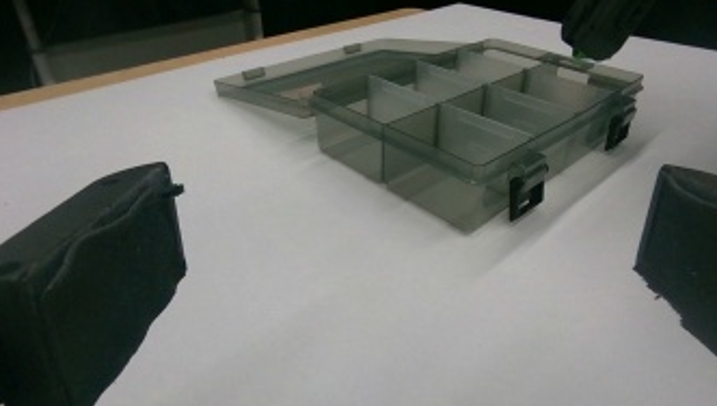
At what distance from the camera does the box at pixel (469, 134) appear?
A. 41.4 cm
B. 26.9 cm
B.
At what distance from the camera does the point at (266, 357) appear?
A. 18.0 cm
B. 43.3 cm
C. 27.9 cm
A.
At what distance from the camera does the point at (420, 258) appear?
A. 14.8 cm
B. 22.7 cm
B.
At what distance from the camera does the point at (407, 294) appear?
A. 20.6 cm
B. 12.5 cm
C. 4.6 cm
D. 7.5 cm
A.
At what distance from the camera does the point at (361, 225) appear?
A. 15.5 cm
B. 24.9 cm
B.
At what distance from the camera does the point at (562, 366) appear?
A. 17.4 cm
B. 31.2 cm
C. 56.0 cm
A.
